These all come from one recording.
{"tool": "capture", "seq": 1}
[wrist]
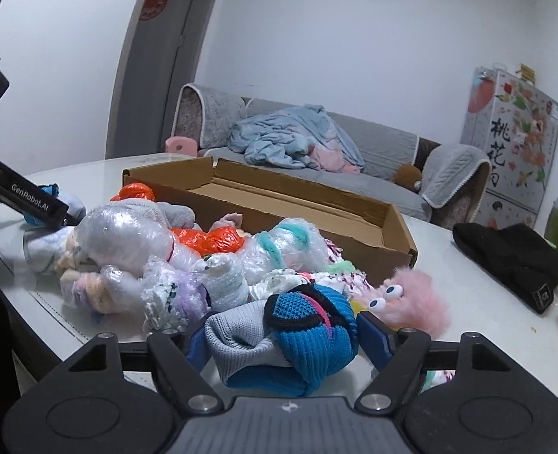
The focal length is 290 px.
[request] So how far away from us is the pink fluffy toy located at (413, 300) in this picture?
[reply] 16 cm
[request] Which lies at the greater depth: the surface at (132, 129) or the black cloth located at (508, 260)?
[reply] the surface at (132, 129)
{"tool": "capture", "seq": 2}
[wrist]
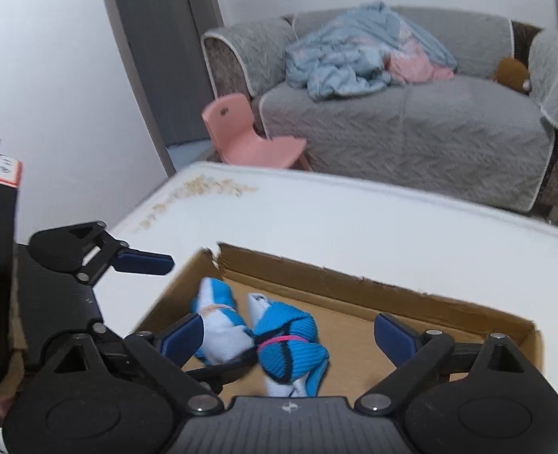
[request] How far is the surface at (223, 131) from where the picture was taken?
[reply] 108 cm
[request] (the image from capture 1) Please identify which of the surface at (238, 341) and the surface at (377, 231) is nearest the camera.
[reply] the surface at (238, 341)
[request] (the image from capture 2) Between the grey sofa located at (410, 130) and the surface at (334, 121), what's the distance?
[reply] 29 cm
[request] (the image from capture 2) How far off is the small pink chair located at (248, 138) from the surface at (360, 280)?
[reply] 108 cm
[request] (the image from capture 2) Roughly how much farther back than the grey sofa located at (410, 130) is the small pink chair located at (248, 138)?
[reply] 29 cm
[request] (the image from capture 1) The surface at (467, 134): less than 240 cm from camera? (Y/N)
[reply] Y
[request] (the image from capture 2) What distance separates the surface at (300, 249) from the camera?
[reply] 34 cm
